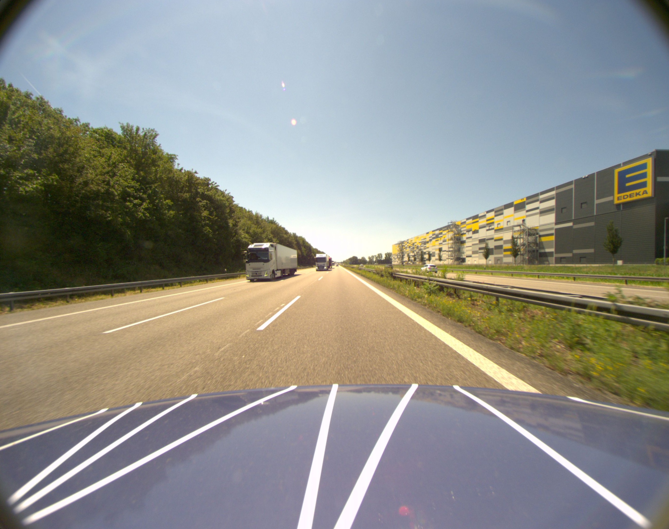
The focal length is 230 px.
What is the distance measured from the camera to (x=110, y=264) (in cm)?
1818

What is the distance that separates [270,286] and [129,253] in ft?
45.0

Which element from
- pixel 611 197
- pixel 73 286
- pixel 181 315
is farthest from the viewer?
pixel 611 197

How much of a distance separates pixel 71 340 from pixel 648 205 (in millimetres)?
100920

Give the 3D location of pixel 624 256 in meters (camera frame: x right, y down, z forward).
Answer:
(77.97, -2.94, 63.36)

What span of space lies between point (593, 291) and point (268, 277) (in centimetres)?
2429

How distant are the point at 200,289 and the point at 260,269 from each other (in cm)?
613

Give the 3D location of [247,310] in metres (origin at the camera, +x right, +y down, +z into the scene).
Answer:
(-3.30, 1.62, 8.79)

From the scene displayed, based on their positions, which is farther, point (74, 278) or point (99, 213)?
point (99, 213)

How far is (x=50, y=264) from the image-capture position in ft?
46.4

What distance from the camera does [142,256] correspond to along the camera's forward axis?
2123 cm

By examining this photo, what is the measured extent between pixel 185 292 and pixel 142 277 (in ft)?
25.6

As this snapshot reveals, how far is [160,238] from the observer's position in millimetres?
23337

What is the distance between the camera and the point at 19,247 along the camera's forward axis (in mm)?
12650

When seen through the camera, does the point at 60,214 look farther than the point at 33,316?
Yes

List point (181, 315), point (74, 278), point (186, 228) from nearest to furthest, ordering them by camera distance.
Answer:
point (181, 315) → point (74, 278) → point (186, 228)

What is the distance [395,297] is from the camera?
35.8 feet

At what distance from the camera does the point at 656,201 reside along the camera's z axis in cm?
5746

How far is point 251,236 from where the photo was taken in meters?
50.8

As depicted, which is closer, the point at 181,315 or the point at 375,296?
the point at 181,315

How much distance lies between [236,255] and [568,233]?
102947 millimetres

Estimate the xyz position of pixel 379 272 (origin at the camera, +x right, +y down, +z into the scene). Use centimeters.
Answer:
(440, 59, 2379)

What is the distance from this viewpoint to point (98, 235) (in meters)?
18.0
